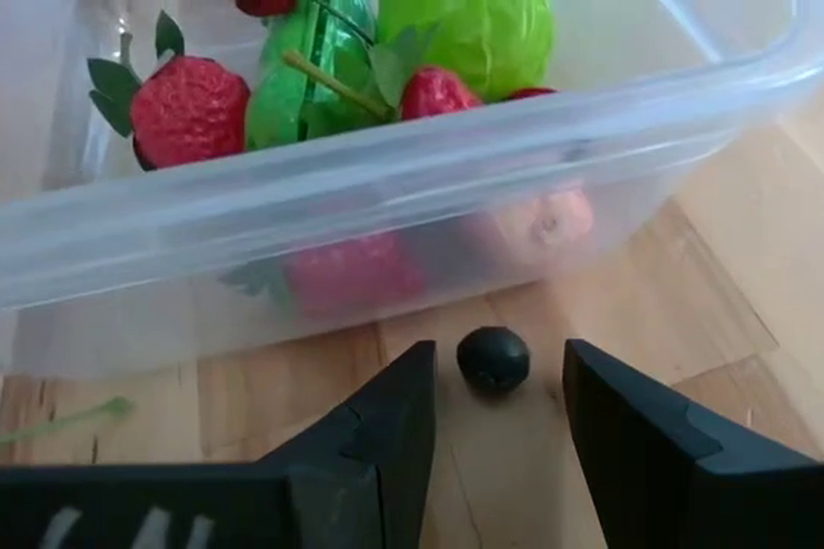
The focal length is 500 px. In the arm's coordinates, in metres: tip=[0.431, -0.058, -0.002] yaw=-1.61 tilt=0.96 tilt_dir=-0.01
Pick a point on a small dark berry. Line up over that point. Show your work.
Small dark berry: at (493, 362)
Spot straight below the gripper: (507, 360)
Offset right in the picture ~ -0.003 m
Offset up in the picture ~ -0.002 m
Picture right, in the arm's axes = (cos(yaw), sin(yaw)) = (cos(-1.61), sin(-1.61)) = (-0.039, -0.999)
Picture up, in the arm's axes = (-sin(yaw), cos(yaw)) = (0.999, -0.039)
Move = offset right * picture right + offset up * picture up = -0.003 * (-0.039, -0.999) + (-0.002) * (0.999, -0.039) = (-0.002, 0.003) m
New position = tip + move = (0.431, -0.058) + (-0.002, 0.003) = (0.429, -0.055) m
Length of the move = sqrt((-0.002)**2 + 0.003**2) = 0.004 m
Lined up before moving (within 0.02 m)? 0.004 < 0.02, so yes
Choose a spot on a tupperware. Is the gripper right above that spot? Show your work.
Tupperware: at (603, 113)
Spot straight below the gripper: (507, 360)
Offset right in the picture ~ 0.012 m
Offset up in the picture ~ 0.010 m
Picture right, in the arm's axes = (cos(yaw), sin(yaw)) = (cos(-1.61), sin(-1.61)) = (-0.039, -0.999)
Picture up, in the arm's axes = (-sin(yaw), cos(yaw)) = (0.999, -0.039)
Move = offset right * picture right + offset up * picture up = 0.012 * (-0.039, -0.999) + 0.010 * (0.999, -0.039) = (0.010, -0.012) m
New position = tip + move = (0.431, -0.058) + (0.010, -0.012) = (0.441, -0.070) m
Length of the move = sqrt(0.010**2 + (-0.012)**2) = 0.016 m
Lined up (within 0.02 m)? 0.016 < 0.02, so yes
